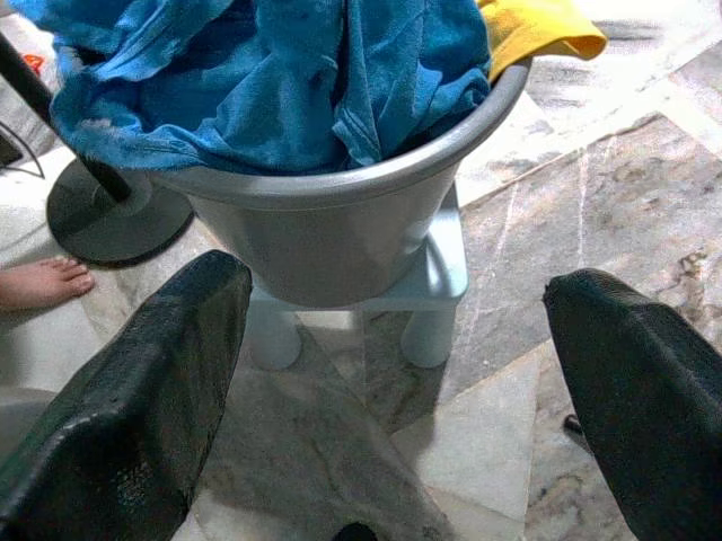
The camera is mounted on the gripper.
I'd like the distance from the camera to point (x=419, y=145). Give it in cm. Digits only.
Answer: 28.5
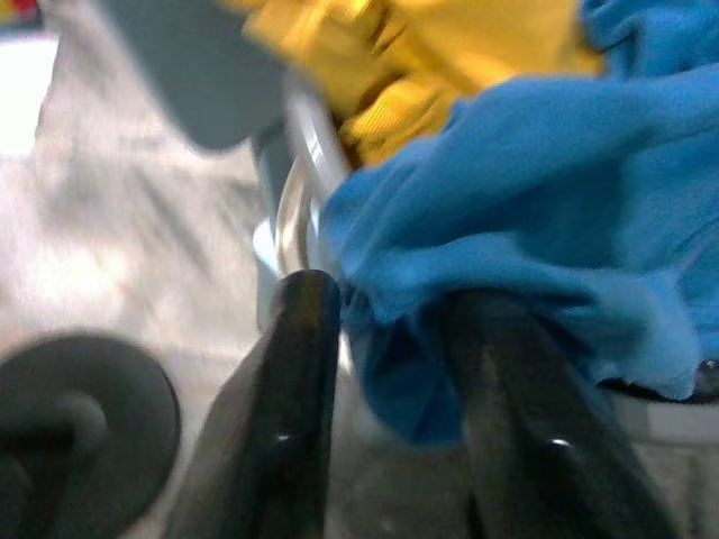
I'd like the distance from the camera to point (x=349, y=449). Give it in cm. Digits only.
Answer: 70.5
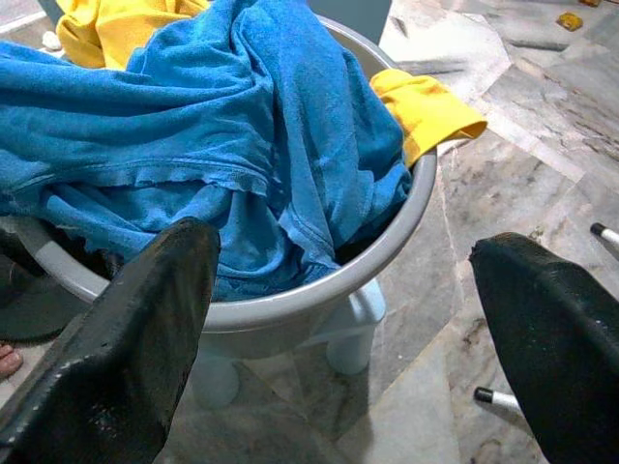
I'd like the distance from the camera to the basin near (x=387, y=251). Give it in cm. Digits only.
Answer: 25.6
